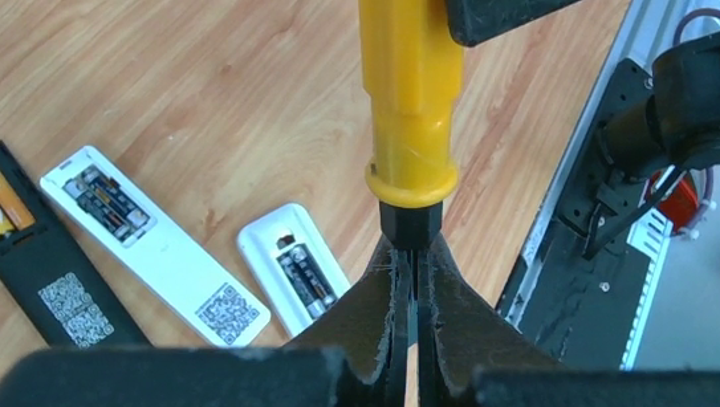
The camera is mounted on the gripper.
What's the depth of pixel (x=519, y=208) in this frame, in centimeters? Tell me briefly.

Approximately 46.2 centimetres.

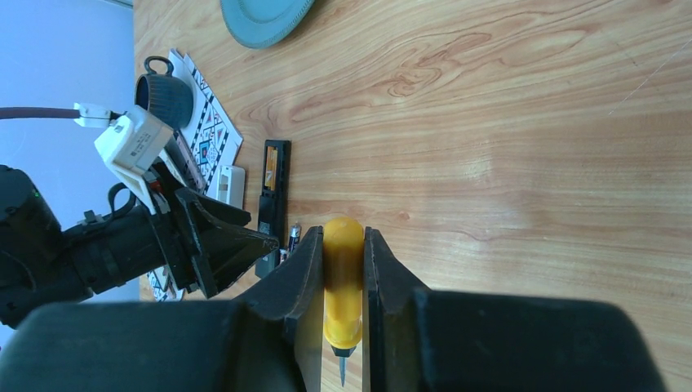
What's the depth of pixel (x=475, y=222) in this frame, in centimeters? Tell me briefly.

Approximately 22.7 centimetres.

